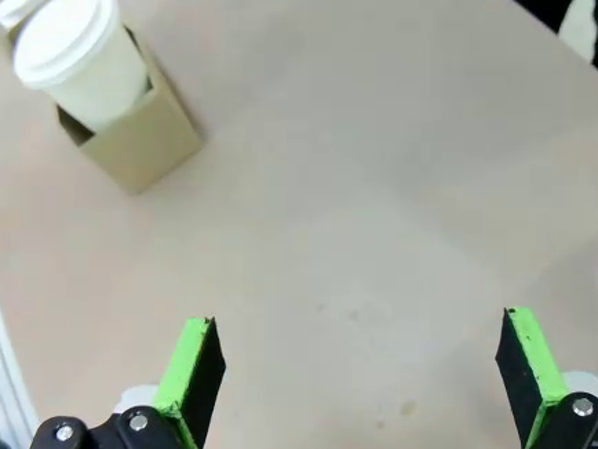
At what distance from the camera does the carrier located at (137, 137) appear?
40.2 centimeters.
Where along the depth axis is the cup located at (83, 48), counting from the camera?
31.7 centimeters.
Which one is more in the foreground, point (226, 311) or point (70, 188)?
Point (226, 311).
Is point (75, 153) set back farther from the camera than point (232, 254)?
Yes.
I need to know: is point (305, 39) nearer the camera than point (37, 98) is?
Yes.
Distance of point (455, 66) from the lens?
42.1 centimeters.
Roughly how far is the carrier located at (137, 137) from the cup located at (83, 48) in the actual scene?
10.0 centimeters.
